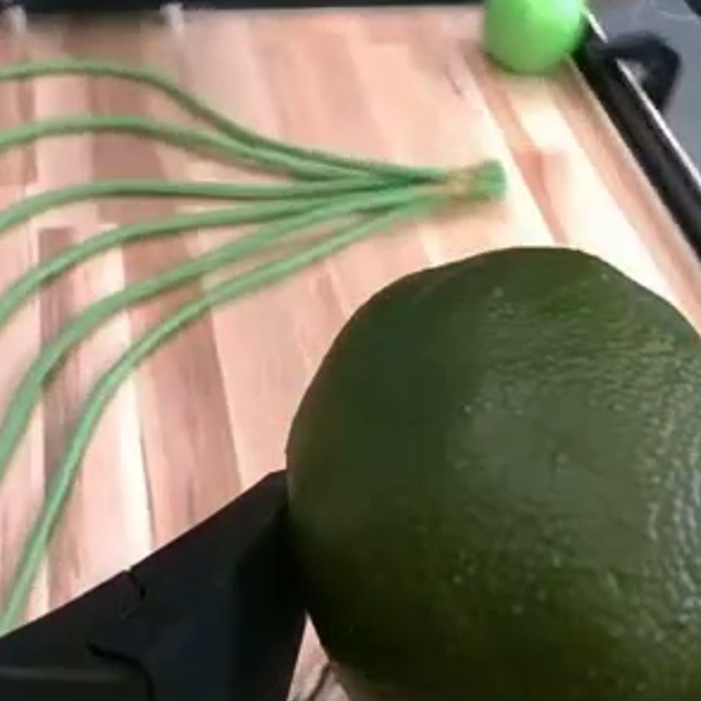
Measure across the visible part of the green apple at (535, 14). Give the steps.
Actual size ≈ 7.8 cm
Endpoints: (482, 14), (585, 14)
Apparent size = 585 − 482 = 103 px
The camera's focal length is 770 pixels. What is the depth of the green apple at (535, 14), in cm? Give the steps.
Distance from the camera = focal length × actual size ÷ apparent size = 770 × 7.8 ÷ 103 = 58.3 cm
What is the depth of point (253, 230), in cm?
47.4
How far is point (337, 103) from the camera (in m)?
0.556
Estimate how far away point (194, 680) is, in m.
0.066
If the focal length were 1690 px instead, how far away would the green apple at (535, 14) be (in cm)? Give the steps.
Distance from the camera = focal length × actual size ÷ apparent size = 1690 × 7.8 ÷ 103 = 128.0 cm
